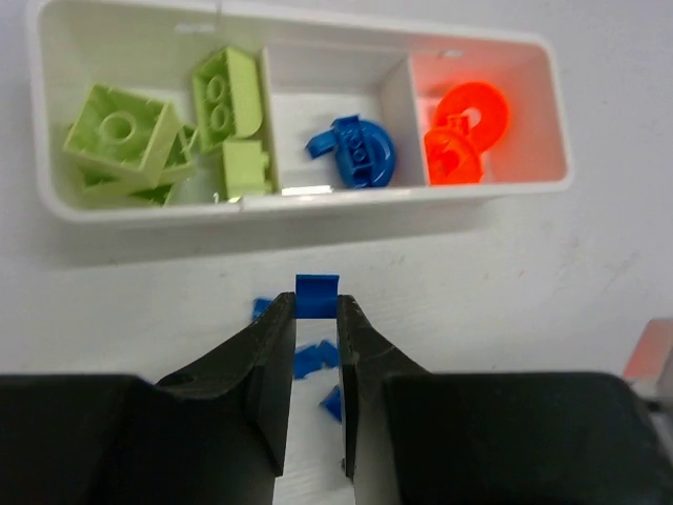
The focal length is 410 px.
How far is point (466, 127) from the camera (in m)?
0.28
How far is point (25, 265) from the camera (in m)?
0.20
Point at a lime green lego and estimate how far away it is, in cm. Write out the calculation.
Location: (227, 99)
Opposite edges: (221, 51), (232, 136)
Span in the image = √((232 − 221)² + (136 − 51)²) = 86 px
Physical span ≈ 4.3 cm
Depth = focal length × physical span / span in the image = 410 × 4.3 / 86 = 20.5 cm
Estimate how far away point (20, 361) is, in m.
0.20
